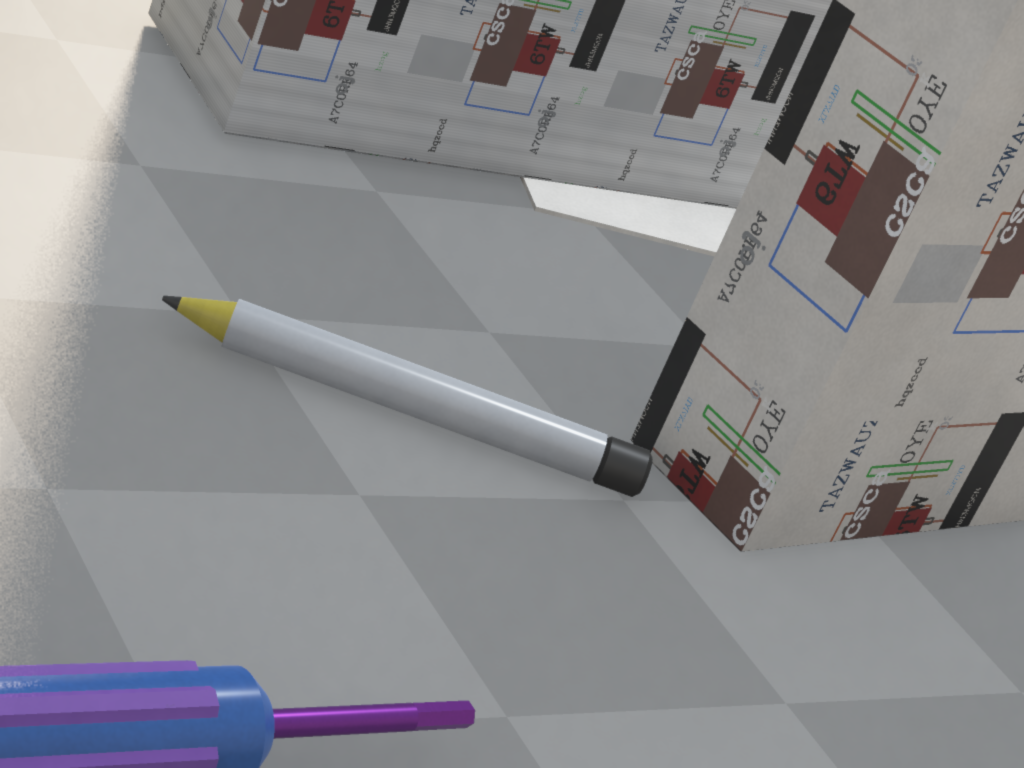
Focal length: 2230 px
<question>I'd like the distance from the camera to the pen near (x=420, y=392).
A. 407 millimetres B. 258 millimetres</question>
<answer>A</answer>
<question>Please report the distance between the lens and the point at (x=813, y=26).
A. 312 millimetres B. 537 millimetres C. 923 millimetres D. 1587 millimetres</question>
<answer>B</answer>
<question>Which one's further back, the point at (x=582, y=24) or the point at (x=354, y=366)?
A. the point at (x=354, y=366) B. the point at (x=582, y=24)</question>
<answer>B</answer>
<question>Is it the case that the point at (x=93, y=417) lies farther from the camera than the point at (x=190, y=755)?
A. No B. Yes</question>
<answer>B</answer>
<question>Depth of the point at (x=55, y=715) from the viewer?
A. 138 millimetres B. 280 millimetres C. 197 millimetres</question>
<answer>B</answer>
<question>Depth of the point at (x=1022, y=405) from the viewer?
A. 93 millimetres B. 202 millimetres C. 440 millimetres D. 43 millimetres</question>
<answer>C</answer>
